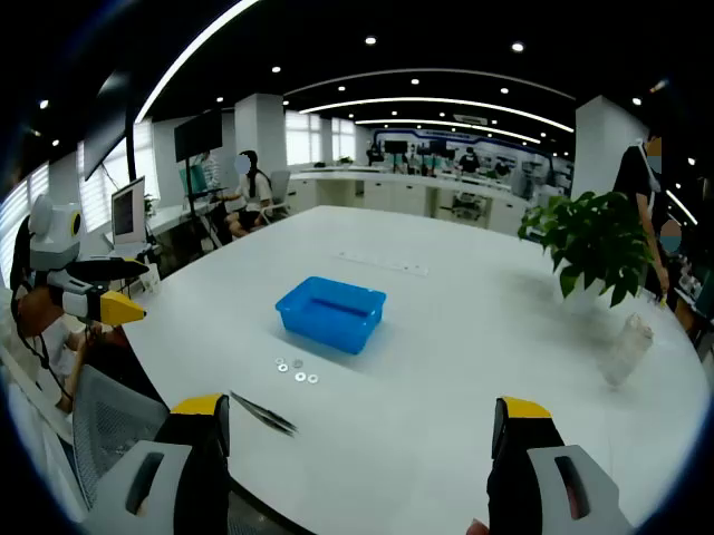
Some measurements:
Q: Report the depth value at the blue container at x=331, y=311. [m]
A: approx. 0.457 meters
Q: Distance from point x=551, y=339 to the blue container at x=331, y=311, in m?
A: approx. 0.469 meters
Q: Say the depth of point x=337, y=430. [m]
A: approx. 0.252 meters
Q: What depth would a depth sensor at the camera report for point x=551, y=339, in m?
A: approx. 0.362 meters
